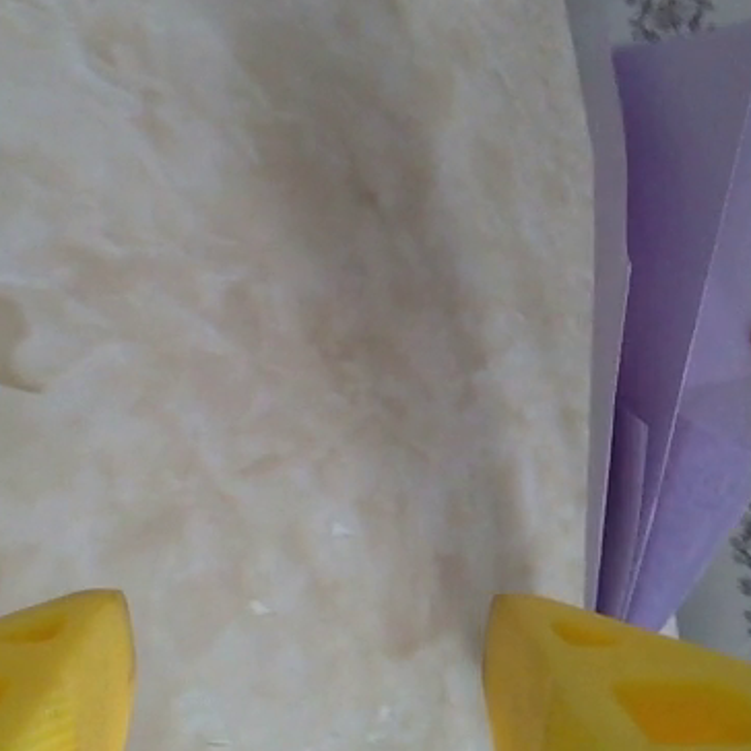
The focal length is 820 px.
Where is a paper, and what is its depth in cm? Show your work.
Position in the image: (721, 221)
Edge pixels: (707, 562), (723, 32)
Apparent size = √((723 - 707)² + (562 - 32)²) = 530 px
Physical size ≈ 15.1 cm
Distance = focal length · physical size / apparent size = 820 · 15.1 / 530 = 23.4 cm
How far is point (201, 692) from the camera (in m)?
0.238
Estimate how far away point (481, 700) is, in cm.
36.7
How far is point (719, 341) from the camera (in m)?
0.227
